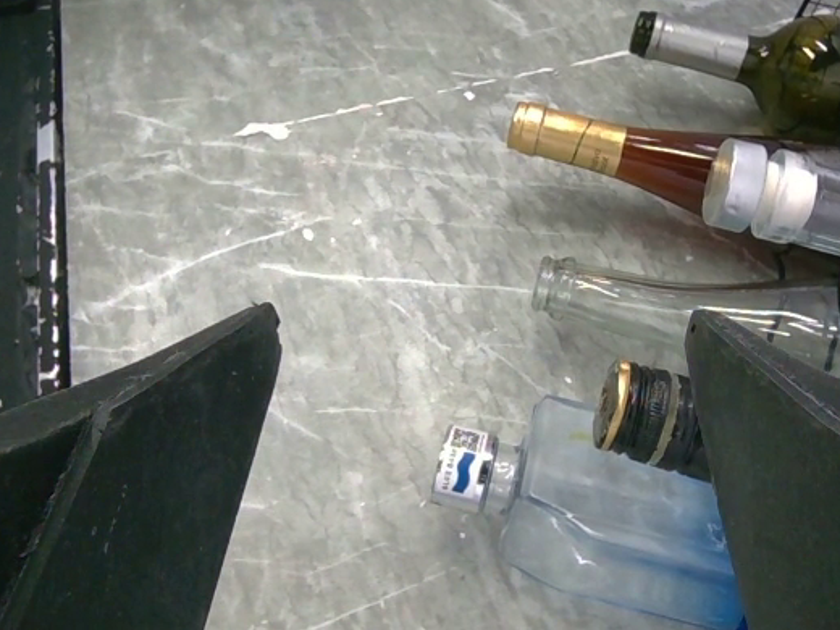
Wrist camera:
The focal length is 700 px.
**Question:** Imagine walking toward the camera from a point far beyond both objects along its line of sight. Which would you reach second, the silver cap seen at <732, 196> or the gold cap seen at <556, 134>?
**Answer:** the silver cap

**Question:** If this photo were mirrored side-to-side, on which side of centre would the silver cap seen at <732, 196> be: right or left?
**Answer:** left

**Question:** Exchanging the gold cap seen at <556, 134> with the silver cap seen at <732, 196>, does the silver cap seen at <732, 196> travel toward the image's left or right side?
**Answer:** left

